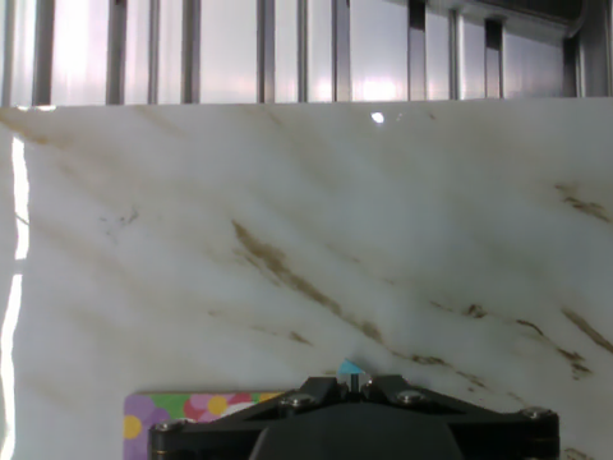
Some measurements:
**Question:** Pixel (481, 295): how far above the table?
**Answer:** Its height is 0.0 cm.

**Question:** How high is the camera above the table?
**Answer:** The camera is at 29.5 cm.

